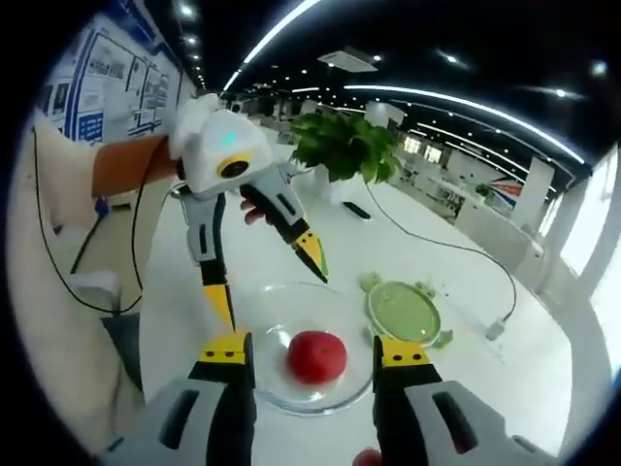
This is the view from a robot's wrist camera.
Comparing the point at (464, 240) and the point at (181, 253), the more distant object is the point at (464, 240).
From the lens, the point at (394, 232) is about 64.3cm away.
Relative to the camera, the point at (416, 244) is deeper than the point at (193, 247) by 45.4cm.
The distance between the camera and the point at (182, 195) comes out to 15.8cm.
